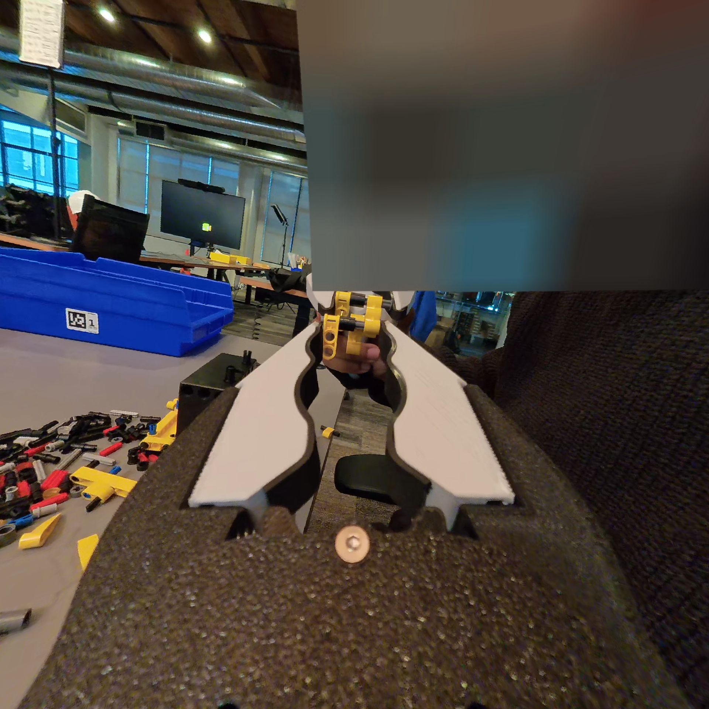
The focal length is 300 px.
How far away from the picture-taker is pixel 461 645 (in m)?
0.041

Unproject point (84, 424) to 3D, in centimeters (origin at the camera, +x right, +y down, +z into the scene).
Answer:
(-22.7, 5.9, 25.0)

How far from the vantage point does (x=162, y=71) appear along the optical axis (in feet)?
12.836

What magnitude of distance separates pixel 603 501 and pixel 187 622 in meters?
0.190

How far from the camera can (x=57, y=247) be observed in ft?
5.524

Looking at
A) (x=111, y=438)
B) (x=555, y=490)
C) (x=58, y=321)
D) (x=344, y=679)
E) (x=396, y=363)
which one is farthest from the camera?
(x=58, y=321)

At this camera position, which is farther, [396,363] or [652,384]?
[652,384]

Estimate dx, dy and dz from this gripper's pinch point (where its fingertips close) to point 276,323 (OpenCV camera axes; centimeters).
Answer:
(-113.8, -43.8, 416.1)

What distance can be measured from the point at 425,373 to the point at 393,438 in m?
0.031

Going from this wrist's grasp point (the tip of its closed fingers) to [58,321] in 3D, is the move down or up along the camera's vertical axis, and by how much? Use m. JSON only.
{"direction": "up", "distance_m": 0.031}

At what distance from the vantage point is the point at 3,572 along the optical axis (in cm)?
14.4

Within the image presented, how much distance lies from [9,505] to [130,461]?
62 millimetres

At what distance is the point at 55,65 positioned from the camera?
155.7 cm

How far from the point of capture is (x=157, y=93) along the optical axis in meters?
4.355

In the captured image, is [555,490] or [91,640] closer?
[91,640]

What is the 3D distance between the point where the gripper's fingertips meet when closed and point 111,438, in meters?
0.236

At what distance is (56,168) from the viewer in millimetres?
1775

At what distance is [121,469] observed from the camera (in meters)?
0.220

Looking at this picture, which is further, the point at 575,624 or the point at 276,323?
the point at 276,323

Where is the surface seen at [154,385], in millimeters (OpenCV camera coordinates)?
(-237, 37, 351)

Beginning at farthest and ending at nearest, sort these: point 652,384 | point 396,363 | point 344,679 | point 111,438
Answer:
point 111,438 → point 652,384 → point 396,363 → point 344,679

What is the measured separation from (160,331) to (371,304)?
40.1cm

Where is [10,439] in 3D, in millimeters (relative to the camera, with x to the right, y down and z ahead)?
(-254, 63, 220)

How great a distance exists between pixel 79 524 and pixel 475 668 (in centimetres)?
23.1

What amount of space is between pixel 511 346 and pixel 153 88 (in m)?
6.195

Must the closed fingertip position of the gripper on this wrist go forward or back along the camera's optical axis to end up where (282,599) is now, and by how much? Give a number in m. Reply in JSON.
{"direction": "back", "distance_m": 0.107}

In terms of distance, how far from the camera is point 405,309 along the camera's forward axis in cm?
16.9
